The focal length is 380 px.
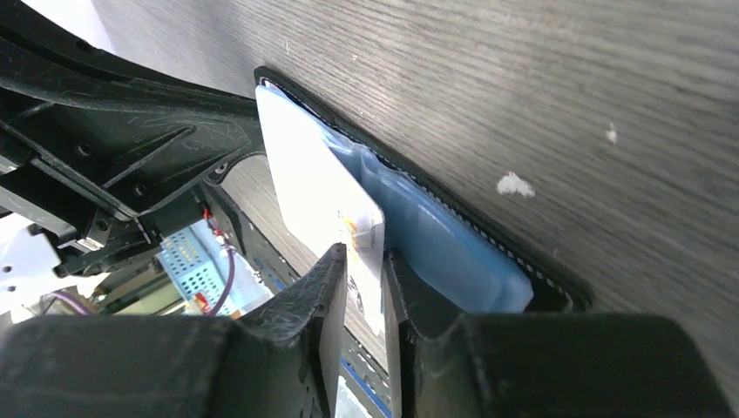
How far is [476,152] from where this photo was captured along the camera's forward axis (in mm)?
99

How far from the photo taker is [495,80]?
85 millimetres

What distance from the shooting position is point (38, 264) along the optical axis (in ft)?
1.141

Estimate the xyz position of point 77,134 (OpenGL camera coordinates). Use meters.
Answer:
(-0.127, 0.033, -0.161)

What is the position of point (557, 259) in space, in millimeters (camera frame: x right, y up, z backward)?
(47, -13, -96)

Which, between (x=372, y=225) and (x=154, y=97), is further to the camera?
(x=154, y=97)

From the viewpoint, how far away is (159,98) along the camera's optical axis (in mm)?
163

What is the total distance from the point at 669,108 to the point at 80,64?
0.646 feet

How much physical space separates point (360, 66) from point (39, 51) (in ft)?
0.428

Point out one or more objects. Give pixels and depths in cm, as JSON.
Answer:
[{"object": "card holder", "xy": [462, 262], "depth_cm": 11.5}]

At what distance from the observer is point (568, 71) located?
72 mm

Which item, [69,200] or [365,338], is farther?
[365,338]

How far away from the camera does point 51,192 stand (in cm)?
16.5

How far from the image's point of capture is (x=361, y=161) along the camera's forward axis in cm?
13.7

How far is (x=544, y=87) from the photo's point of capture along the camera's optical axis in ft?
0.254

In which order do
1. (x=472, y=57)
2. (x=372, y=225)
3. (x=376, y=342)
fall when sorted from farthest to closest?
(x=376, y=342) > (x=372, y=225) > (x=472, y=57)
